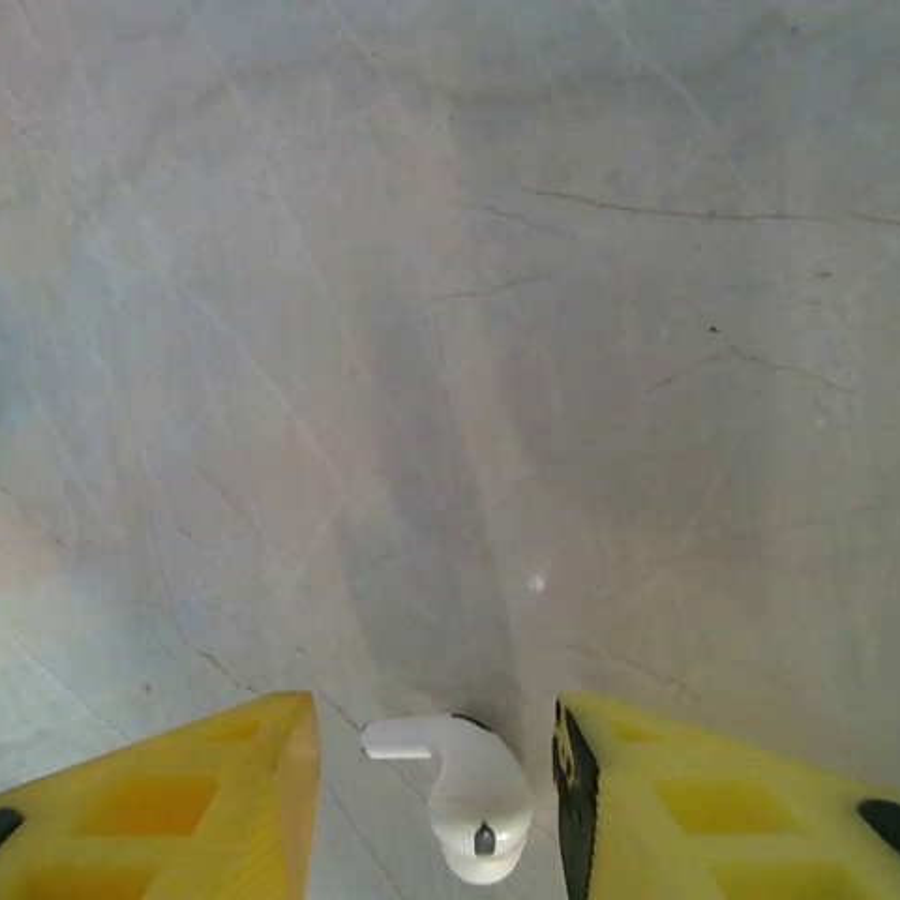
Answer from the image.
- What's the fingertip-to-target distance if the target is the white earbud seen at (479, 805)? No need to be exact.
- 2 cm
